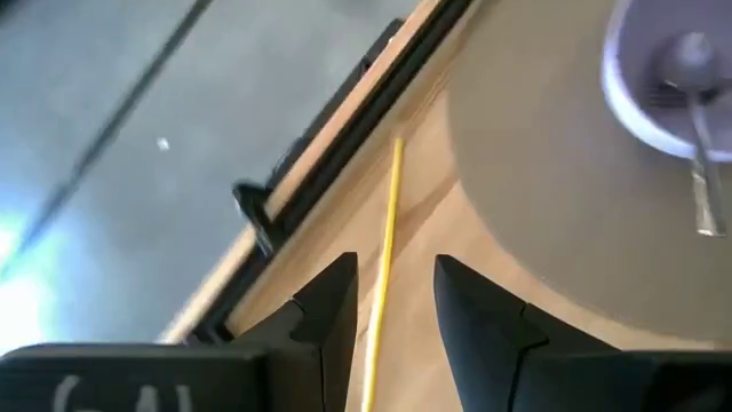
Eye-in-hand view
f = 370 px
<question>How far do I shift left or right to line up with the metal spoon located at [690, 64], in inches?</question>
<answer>9.7 inches to the right or so.</answer>
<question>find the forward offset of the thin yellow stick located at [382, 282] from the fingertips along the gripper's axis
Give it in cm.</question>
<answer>About 21.1 centimetres along the axis.</answer>
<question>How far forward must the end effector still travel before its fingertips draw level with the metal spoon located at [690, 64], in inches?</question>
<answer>The metal spoon located at [690, 64]: 8.7 inches.</answer>
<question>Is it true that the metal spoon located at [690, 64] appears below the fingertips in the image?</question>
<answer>No.</answer>
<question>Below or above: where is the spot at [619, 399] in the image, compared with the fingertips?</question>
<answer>The spot at [619, 399] appears below the fingertips in the image.</answer>
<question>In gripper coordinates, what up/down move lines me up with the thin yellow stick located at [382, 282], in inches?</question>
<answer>Shift 5.1 inches down.</answer>
